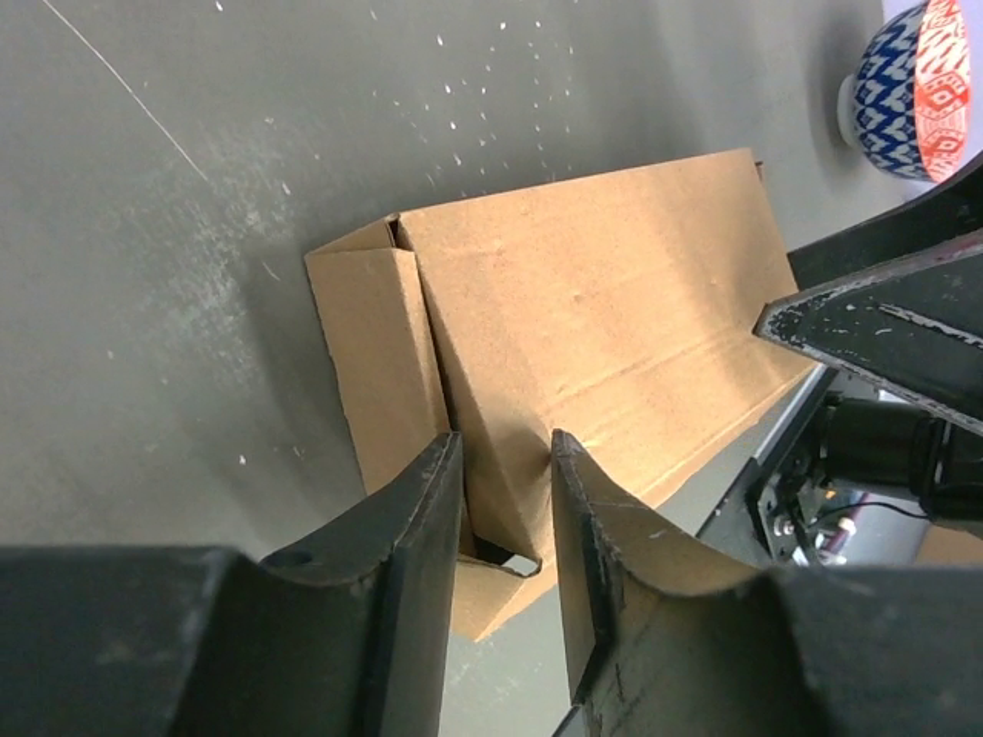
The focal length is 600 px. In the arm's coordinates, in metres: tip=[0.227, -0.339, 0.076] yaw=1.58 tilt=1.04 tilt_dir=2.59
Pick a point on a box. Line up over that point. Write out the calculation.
Box: pixel (589, 307)
Spot straight below the gripper: (503, 446)
Gap right in the picture ≈ 0.033 m
Gap up in the picture ≈ 0.036 m
Picture right, in the arm's axes = (cos(yaw), sin(yaw)) = (cos(1.58), sin(1.58)) = (-0.009, 1.000)
Picture up, in the arm's axes = (-sin(yaw), cos(yaw)) = (-1.000, -0.009)
Move = gap right · picture right + gap up · picture up = 0.033 · (-0.009, 1.000) + 0.036 · (-1.000, -0.009) = (-0.036, 0.033) m
Target = tip + move = (0.227, -0.339) + (-0.036, 0.033) = (0.191, -0.306) m
Length of the move = √((-0.036)² + 0.033²) = 0.049 m
Lined up to begin with (within 0.02 m)? 0.049 ≥ 0.02, so no
